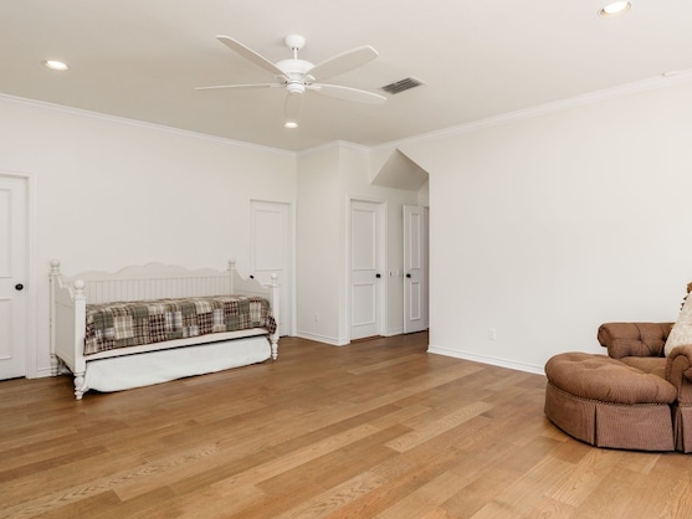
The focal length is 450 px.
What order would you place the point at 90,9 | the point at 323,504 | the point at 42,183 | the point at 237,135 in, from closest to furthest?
1. the point at 323,504
2. the point at 90,9
3. the point at 42,183
4. the point at 237,135

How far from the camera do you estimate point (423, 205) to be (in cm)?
679

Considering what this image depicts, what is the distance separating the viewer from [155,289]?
5.03 metres

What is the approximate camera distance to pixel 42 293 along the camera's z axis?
436 cm

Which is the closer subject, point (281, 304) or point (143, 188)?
point (143, 188)

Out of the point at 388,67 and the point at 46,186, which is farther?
the point at 46,186

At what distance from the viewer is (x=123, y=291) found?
4.82m

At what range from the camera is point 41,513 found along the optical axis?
6.77ft

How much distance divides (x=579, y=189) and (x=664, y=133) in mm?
758

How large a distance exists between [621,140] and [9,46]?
4.75 metres

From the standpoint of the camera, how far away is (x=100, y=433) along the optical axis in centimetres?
296

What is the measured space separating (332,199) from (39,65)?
127 inches

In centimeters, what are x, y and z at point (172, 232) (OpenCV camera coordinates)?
(-198, -31, 517)

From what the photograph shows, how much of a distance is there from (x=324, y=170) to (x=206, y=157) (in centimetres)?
146

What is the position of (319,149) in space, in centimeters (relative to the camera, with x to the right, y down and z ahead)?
(-34, -145, 591)

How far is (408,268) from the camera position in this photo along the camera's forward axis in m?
6.51

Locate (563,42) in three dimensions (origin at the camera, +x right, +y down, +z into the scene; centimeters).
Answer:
(147, -147, 297)

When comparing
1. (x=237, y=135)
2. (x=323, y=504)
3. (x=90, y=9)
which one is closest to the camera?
(x=323, y=504)

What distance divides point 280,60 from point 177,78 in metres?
0.95

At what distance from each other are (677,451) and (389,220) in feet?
14.1

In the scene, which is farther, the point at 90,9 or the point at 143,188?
the point at 143,188

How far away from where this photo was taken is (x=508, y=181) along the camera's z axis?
4.52 meters

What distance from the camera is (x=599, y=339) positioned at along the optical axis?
3.38 meters
